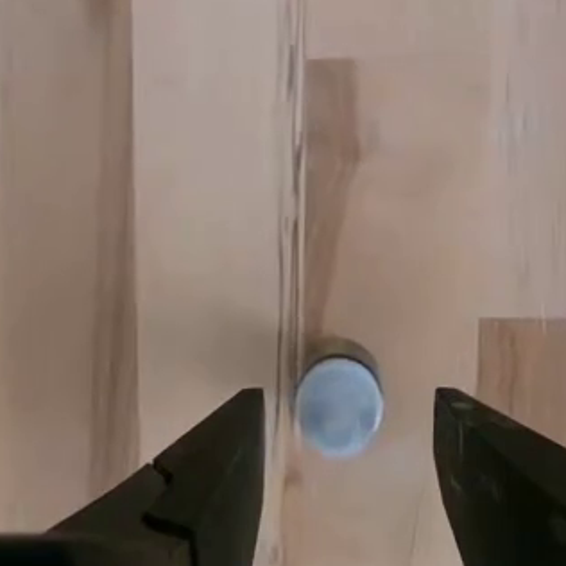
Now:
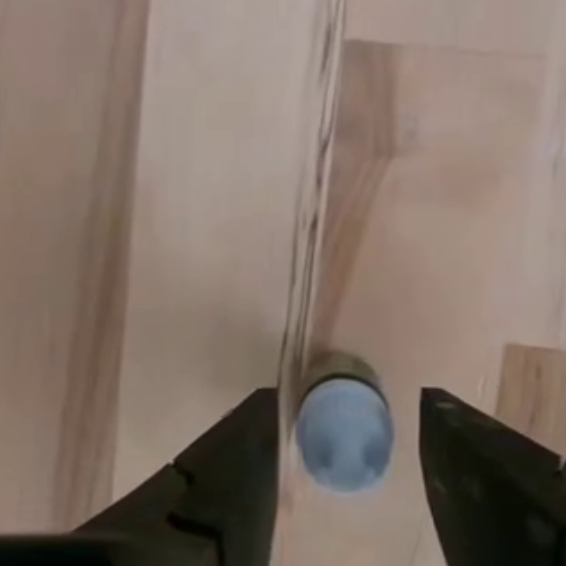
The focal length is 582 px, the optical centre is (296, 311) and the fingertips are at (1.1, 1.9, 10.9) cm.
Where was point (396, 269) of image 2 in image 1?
[374, 258]
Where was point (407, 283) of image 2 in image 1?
[385, 270]
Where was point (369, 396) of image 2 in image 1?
[360, 371]
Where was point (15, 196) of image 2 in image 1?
[32, 230]
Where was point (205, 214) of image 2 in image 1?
[198, 228]
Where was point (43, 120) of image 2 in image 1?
[51, 161]
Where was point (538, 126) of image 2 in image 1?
[489, 116]
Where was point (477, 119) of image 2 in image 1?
[433, 116]
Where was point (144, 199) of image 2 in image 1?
[143, 222]
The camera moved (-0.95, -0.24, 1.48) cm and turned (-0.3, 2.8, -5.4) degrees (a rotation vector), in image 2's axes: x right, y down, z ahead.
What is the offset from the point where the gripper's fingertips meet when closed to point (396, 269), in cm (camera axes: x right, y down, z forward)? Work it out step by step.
Match in image 1: (374, 258)
Lens distortion: small
Without the rotation = (374, 258) rotated by (0.3, -2.8, 5.4) degrees = (350, 261)
Shift in x = 350 - 396 = -46 px
Pixels from centre = 350 - 296 = 54 px
Depth = (focal length × move right - pixels from centre × move ahead) / shift = (582 × (-0.95) - 54 × 1.48) / (-46) = (-552.9 - 79.92) / (-46) = -632.82 / (-46) = 13.8 cm
Right of the camera = (x - centre x) × depth / focal length = (396 - 296) × 13.8 / 582 = 2.4 cm
Down from the camera = (y - centre y) × depth / focal length = (269 - 311) × 13.8 / 582 = -1.0 cm
From the fingertips = (right, down, depth) - fingertips = (2.4, -1.0, 13.8) - (1.1, 1.9, 10.9) = (1.3, -2.9, 2.9) cm
If I closed now, would that point be between the fingertips? no
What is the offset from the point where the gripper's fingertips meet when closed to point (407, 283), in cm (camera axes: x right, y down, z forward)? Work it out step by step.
Match in image 1: (385, 270)
Lens distortion: small
Without the rotation = (385, 270) rotated by (0.3, -2.8, 5.4) degrees = (360, 274)
Shift in x = 360 - 407 = -47 px
Pixels from centre = 360 - 296 = 64 px
Depth = (focal length × move right - pixels from centre × move ahead) / shift = (582 × (-0.95) - 64 × 1.48) / (-47) = (-552.9 - 94.72) / (-47) = -647.62 / (-47) = 13.8 cm
Right of the camera = (x - centre x) × depth / focal length = (407 - 296) × 13.8 / 582 = 2.6 cm
Down from the camera = (y - centre y) × depth / focal length = (283 - 311) × 13.8 / 582 = -0.7 cm
From the fingertips = (right, down, depth) - fingertips = (2.6, -0.7, 13.8) - (1.1, 1.9, 10.9) = (1.5, -2.6, 2.9) cm
If I closed now, would that point be between the fingertips? no
